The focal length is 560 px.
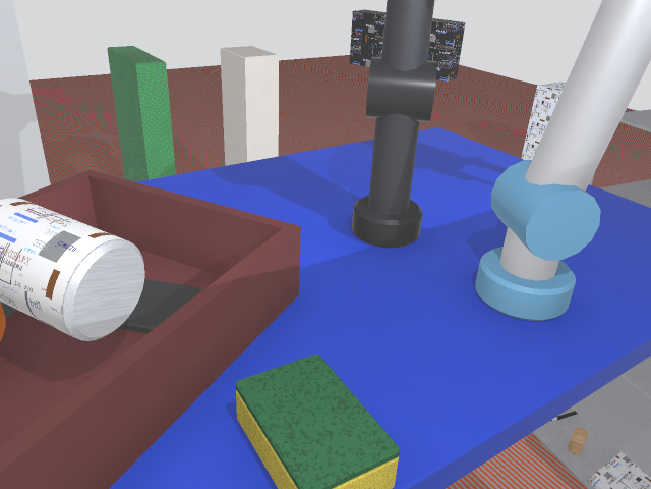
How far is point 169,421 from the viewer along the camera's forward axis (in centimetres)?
39.1

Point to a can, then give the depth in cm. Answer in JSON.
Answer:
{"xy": [66, 271], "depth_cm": 35.6}

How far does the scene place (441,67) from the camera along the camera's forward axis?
0.938 metres

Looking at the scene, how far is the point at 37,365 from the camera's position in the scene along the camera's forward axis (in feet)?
1.437

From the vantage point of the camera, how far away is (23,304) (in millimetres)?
374

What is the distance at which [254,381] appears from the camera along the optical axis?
0.387 metres

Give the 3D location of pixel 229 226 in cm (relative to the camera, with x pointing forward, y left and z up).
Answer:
(53.2, 9.1, 1.7)

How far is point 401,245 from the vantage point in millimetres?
635

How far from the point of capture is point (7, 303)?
38.9cm

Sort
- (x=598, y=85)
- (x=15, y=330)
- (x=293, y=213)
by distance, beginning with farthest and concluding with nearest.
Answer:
1. (x=293, y=213)
2. (x=15, y=330)
3. (x=598, y=85)

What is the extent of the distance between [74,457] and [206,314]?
0.411ft

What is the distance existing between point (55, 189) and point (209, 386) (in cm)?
27.4

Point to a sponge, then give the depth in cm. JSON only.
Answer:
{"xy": [314, 429], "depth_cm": 35.2}

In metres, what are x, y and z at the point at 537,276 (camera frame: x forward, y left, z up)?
(0.520, -0.197, -0.030)

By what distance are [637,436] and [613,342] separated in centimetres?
85.1

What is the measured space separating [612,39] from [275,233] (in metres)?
0.316

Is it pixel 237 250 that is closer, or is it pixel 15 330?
pixel 15 330

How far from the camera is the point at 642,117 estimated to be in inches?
41.09

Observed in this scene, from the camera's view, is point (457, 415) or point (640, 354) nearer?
point (457, 415)
